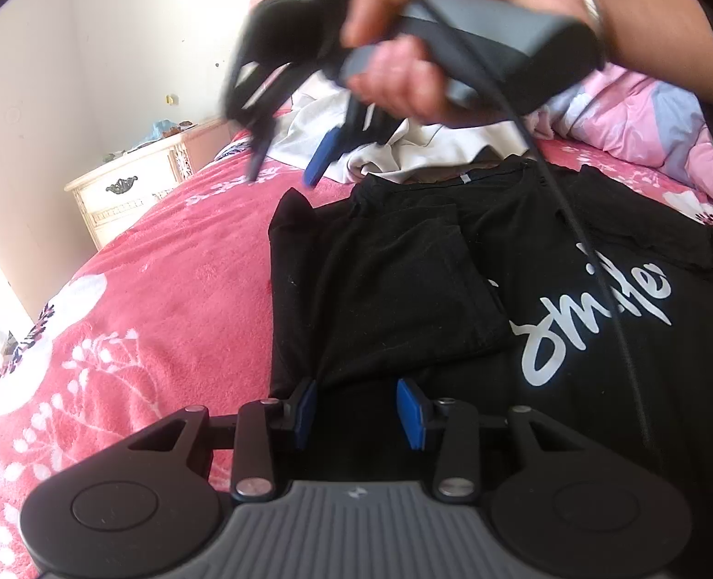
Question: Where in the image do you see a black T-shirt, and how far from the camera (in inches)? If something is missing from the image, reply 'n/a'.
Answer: (x=399, y=278), 8.5 in

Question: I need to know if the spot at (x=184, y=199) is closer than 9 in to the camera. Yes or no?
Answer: no

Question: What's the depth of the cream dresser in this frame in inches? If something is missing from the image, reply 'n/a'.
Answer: Roughly 36.4 in.

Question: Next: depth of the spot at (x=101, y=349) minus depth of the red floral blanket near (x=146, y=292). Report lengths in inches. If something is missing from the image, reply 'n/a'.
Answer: Around -2.1 in, I think.

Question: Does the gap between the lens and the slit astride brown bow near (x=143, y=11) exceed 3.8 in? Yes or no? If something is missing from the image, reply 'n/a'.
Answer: n/a

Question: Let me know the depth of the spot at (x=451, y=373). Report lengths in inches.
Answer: Estimated at 6.2 in.

